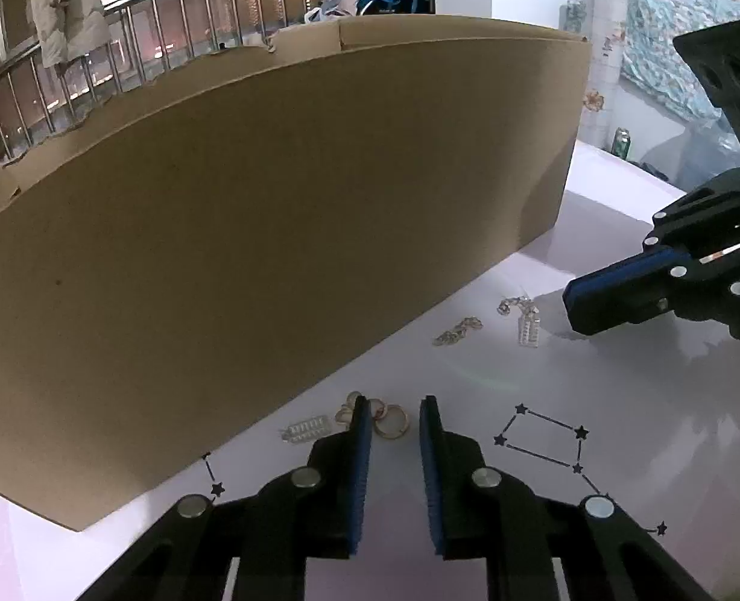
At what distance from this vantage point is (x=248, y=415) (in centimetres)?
12.5

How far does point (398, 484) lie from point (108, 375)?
9.5 centimetres

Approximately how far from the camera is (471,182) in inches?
4.97

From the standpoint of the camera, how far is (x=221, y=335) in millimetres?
97

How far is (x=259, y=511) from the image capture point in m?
0.063

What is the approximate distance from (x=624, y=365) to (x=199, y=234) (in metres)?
0.163

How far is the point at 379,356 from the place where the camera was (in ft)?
0.487

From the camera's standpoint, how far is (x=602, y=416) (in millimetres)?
117

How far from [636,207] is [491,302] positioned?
0.165 metres

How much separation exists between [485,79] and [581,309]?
9.4cm

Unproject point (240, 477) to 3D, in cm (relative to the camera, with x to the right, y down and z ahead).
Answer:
(-4.8, 6.3, 11.7)

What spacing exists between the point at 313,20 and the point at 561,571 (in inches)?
54.56

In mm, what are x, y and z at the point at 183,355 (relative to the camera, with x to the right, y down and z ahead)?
(-51, 14, 91)

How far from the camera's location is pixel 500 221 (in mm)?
156

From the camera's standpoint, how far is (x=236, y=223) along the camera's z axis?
0.262 ft

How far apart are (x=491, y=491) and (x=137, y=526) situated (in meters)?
0.129

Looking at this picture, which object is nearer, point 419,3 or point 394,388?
point 394,388

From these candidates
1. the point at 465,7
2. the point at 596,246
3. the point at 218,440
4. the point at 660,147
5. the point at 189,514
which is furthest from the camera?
the point at 660,147

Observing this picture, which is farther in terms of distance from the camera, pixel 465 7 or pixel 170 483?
pixel 465 7

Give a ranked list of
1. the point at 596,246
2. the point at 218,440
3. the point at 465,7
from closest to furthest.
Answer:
the point at 218,440
the point at 596,246
the point at 465,7

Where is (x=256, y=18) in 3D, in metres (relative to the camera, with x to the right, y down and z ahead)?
(-0.683, -1.613, 1.595)

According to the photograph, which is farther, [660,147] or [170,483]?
[660,147]

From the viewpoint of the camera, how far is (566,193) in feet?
0.752
